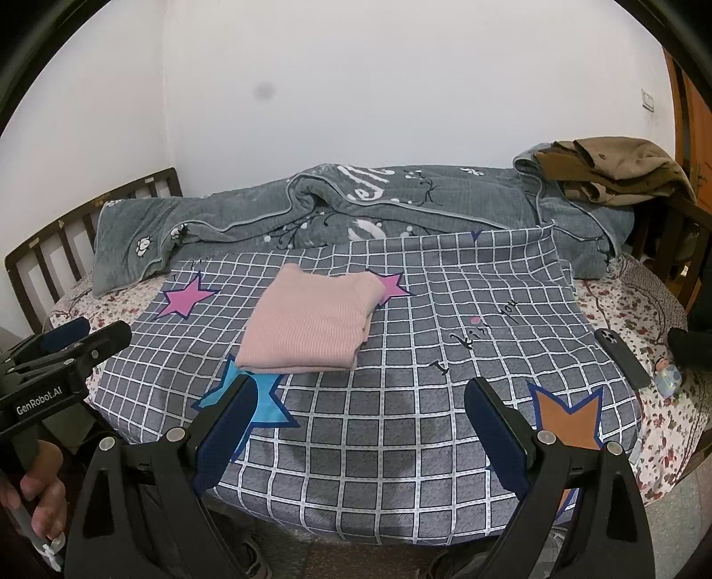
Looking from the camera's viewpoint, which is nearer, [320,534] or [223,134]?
[320,534]

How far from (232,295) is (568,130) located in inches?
48.90

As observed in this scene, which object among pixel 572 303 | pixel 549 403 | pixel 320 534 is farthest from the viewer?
pixel 572 303

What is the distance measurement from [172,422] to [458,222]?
2.288 ft

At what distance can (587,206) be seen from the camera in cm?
47.1

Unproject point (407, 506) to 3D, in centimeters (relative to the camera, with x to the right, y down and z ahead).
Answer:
(4.9, 21.6, 23.2)

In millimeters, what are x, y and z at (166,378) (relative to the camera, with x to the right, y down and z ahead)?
(-330, 126, 365)

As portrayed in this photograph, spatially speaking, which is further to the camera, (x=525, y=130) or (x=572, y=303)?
(x=525, y=130)

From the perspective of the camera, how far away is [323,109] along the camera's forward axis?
0.824 m

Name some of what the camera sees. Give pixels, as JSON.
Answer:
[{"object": "dark phone", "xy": [621, 356]}]

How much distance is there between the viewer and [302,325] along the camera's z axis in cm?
36.9

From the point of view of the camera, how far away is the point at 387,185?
0.715 meters

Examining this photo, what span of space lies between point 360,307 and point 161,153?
1.342m

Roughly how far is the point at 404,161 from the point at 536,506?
1.023 metres

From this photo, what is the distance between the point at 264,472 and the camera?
27.3 centimetres

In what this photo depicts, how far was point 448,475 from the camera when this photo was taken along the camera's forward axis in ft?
0.811

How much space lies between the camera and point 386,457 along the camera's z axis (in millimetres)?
271

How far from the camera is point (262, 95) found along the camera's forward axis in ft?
2.637
